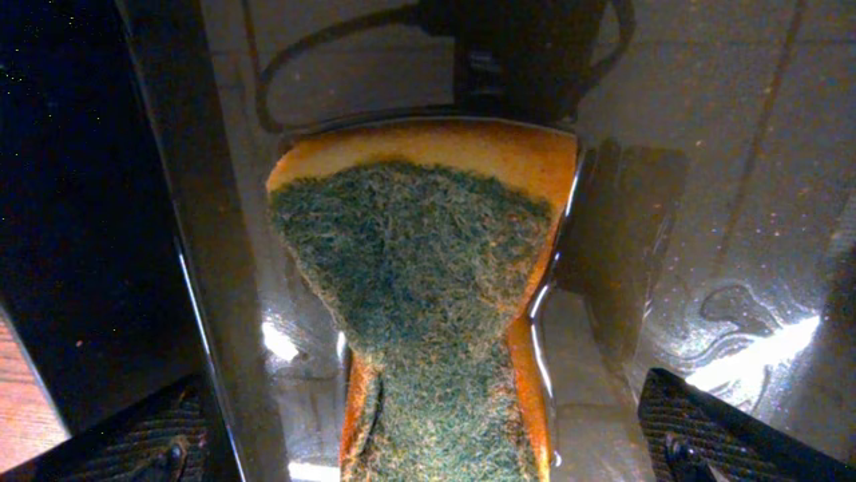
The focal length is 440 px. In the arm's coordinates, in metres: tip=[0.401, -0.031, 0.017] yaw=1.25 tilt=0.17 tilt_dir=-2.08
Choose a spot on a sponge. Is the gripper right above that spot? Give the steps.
Sponge: at (428, 295)
Where the gripper would land: (423, 394)
Offset right in the picture: about 0.000 m
Offset up in the picture: about 0.025 m
Picture right, in the arm's axes = (cos(yaw), sin(yaw)) = (cos(1.25), sin(1.25)) = (0.315, 0.949)
Picture up, in the arm's axes = (-sin(yaw), cos(yaw)) = (-0.949, 0.315)
Move = offset right * picture right + offset up * picture up = 0.000 * (0.315, 0.949) + 0.025 * (-0.949, 0.315) = (-0.024, 0.008) m
New position = tip + move = (0.401, -0.031) + (-0.024, 0.008) = (0.377, -0.023) m
Length of the move = sqrt((-0.024)^2 + 0.008^2) = 0.025 m
Lined up (within 0.02 m)? 0.025 >= 0.02, so no
